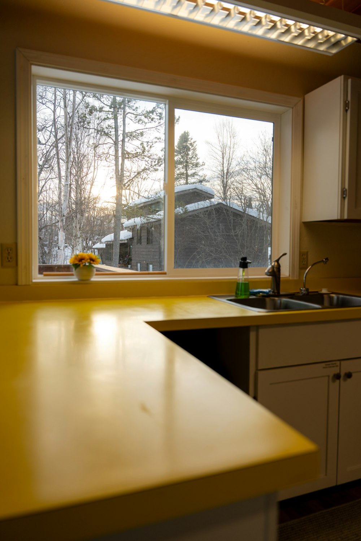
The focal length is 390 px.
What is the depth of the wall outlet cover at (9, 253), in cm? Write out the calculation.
Opposite edges: (8, 242), (8, 268)
Actual span ≈ 12.4 cm
Span in the image = 268 − 242 = 26 px
Depth = focal length × actual span / span in the image = 390 × 12.4 / 26 = 186.0 cm
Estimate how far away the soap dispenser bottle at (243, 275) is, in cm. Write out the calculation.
Opposite edges: (243, 256), (242, 298)
Actual span ≈ 23.8 cm
Span in the image = √((243 − 242)² + (298 − 256)²) = 42 px
Depth = focal length × actual span / span in the image = 390 × 23.8 / 42 = 221.0 cm
